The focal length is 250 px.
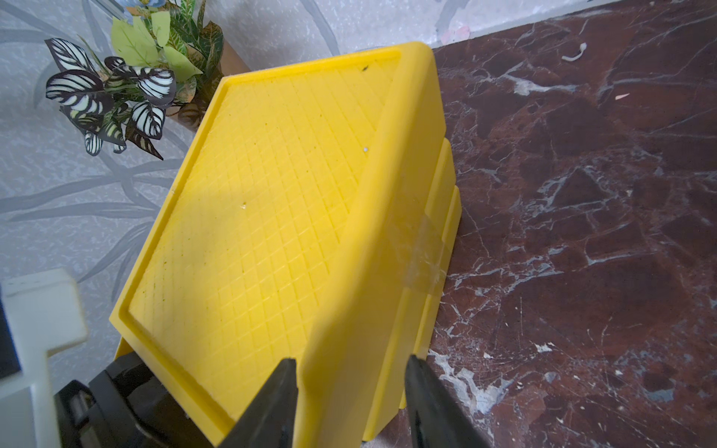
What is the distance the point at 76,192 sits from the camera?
501 mm

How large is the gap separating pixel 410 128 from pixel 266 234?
93 mm

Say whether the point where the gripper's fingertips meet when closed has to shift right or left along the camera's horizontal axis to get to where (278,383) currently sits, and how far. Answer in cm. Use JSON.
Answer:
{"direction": "left", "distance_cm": 2.3}

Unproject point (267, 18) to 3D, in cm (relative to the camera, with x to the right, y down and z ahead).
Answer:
(-15.7, -37.0, 48.2)

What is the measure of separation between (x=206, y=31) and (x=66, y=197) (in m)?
0.409

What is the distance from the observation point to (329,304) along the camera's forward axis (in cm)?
10.6

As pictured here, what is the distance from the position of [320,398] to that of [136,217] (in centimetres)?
69.1

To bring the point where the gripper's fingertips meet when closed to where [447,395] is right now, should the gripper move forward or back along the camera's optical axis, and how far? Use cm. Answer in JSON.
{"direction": "back", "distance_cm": 2.1}

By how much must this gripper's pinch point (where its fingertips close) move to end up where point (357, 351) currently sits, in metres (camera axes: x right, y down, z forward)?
(0.003, 0.004, 0.021)

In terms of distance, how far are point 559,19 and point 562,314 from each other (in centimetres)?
35.5

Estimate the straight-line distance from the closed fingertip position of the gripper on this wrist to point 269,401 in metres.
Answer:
0.033

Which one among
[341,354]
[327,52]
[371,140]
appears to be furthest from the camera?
[327,52]

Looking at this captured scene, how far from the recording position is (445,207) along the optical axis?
8.76 inches

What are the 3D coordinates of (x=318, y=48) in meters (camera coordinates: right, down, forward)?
(-0.064, -0.338, 0.514)

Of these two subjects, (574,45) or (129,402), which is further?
(574,45)

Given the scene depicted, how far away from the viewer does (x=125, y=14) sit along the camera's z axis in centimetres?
38.4

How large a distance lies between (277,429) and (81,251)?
68.9 centimetres

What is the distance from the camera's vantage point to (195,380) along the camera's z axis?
0.134 m

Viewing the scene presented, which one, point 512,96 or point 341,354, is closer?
point 341,354

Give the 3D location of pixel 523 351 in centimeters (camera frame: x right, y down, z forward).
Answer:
(17.1, 11.5, 24.8)

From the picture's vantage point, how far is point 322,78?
0.527 ft

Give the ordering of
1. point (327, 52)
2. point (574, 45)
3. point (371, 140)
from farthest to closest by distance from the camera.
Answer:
point (327, 52), point (574, 45), point (371, 140)

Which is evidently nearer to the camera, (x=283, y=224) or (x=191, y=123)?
(x=283, y=224)

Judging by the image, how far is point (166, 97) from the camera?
321 mm

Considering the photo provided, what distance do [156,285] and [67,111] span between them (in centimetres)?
37.4

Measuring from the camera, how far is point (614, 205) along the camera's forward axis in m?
0.250

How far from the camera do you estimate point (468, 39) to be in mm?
390
